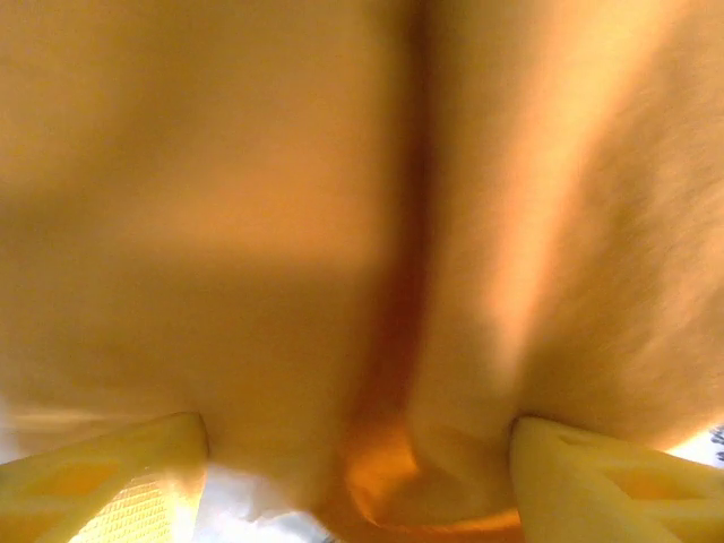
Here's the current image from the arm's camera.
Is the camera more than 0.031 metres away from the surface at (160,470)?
yes
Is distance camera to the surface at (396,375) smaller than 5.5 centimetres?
no
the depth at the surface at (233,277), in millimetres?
83 millimetres
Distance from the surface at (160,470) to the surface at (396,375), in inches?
2 inches
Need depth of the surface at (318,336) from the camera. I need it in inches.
3 inches
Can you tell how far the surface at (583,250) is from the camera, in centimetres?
8 centimetres
